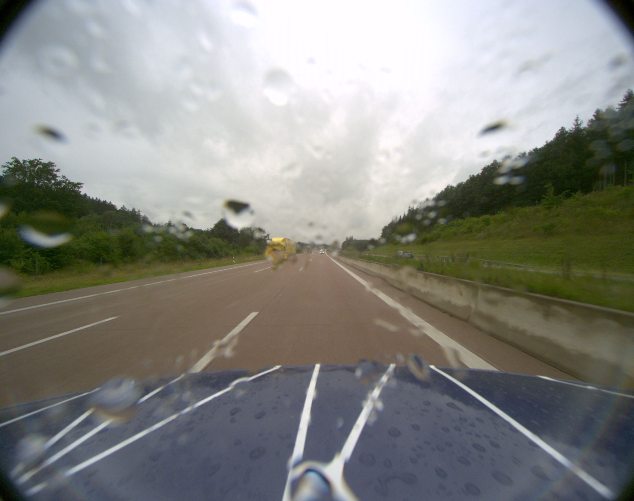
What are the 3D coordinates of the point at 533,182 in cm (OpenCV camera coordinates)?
(5078, -1659, 5258)

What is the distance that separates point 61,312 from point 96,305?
32.3 inches

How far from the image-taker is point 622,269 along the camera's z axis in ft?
61.9

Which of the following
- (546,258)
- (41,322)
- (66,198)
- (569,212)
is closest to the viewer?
(41,322)

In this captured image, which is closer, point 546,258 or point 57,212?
point 546,258

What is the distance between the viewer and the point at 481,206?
67875 mm

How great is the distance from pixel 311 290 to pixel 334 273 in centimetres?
643

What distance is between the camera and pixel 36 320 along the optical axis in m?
6.07

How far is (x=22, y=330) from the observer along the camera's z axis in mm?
5296

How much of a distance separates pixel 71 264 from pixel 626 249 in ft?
187

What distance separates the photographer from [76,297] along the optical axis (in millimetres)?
9208

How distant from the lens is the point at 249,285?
37.6 ft

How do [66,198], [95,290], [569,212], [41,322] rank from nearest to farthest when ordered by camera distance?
[41,322] → [95,290] → [569,212] → [66,198]

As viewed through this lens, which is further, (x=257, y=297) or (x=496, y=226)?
(x=496, y=226)

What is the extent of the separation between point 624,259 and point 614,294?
27.7 meters

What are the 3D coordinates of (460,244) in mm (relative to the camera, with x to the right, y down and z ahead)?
(32129, -2034, 50368)

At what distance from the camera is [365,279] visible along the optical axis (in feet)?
40.0

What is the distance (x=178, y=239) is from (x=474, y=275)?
47.2 meters

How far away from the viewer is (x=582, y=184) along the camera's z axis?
150 feet

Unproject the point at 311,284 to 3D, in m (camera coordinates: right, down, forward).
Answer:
(-0.33, 1.55, 10.92)

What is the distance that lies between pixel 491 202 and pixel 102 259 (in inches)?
3461

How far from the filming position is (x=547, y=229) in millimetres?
31356

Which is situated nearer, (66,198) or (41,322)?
(41,322)
